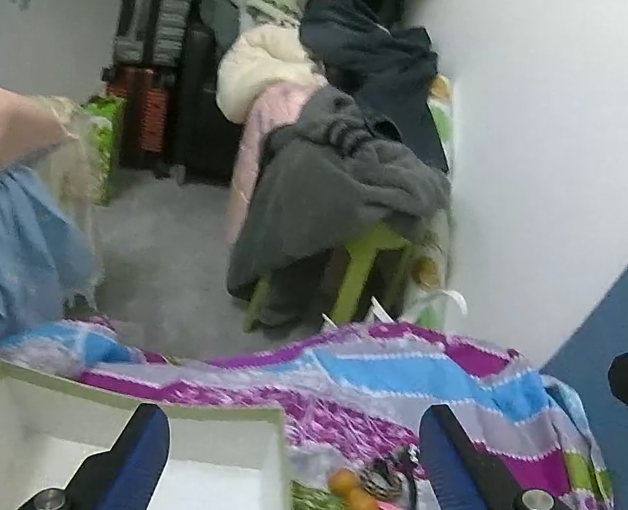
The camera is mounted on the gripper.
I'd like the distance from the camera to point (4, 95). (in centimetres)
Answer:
45.3 cm
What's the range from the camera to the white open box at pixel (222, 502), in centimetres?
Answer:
35.3 cm
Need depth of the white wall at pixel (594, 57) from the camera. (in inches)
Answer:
24.2 in
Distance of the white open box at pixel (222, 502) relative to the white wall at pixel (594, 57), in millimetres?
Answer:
846 mm
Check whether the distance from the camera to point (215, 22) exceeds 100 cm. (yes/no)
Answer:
Yes
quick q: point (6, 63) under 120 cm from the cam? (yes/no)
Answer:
No
